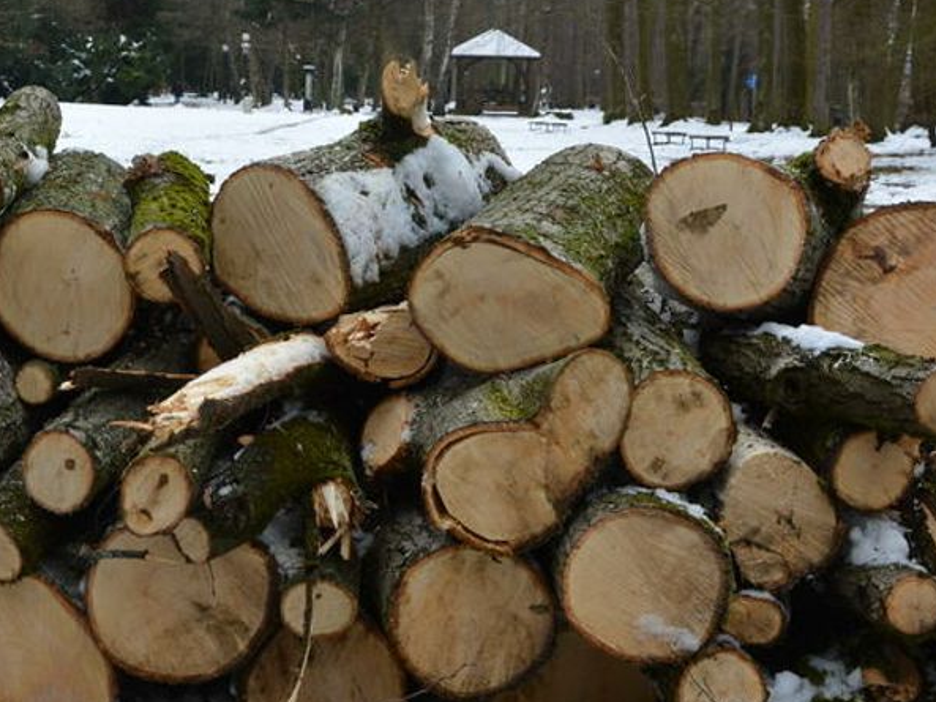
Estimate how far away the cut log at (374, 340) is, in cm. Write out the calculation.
Opposite edges: (325, 345), (432, 345)
True size ≈ 27.9 cm
Size in the image = 432 - 325 = 107 px
Focal length ≈ 1190 px
Distance from the camera = focal length * true size / size in the image = 1190 * 27.9 / 107 = 310.3 cm
